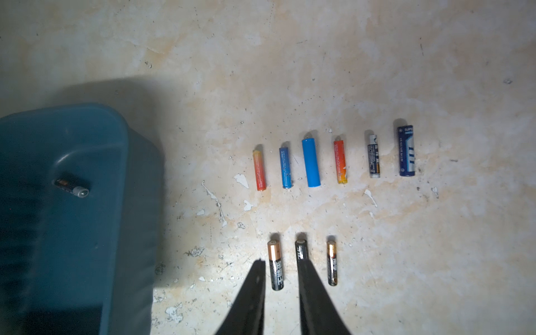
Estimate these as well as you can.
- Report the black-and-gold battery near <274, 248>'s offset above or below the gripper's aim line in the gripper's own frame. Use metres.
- Move the gripper 0.080 metres down.
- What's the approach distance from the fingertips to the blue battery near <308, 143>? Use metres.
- Roughly 0.124 metres.
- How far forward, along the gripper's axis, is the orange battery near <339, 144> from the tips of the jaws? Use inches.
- Around 4.8 inches forward.
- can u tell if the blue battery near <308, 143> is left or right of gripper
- Easy: right.
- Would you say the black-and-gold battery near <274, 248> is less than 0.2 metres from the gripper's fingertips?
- Yes.
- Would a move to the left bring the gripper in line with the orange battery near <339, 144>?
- No.
